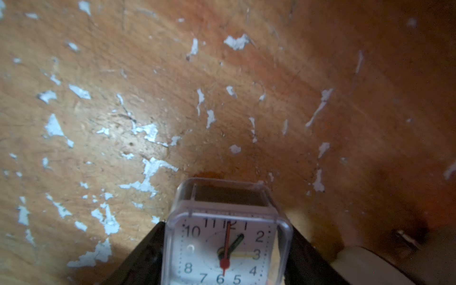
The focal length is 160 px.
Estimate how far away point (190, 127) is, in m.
0.09
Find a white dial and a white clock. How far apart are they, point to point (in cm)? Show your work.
White dial: pixel (211, 247), depth ≈ 7.0 cm
White clock: pixel (228, 230), depth ≈ 6.9 cm
Offset across the image ≈ 1.0 cm
Depth offset = 7.0 − 6.9 = 0.1 cm
Total distance = √(offset across the image² + depth offset²) = √(1.0² + 0.1²) = 1.0 cm
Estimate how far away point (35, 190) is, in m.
0.09
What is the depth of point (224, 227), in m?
0.07
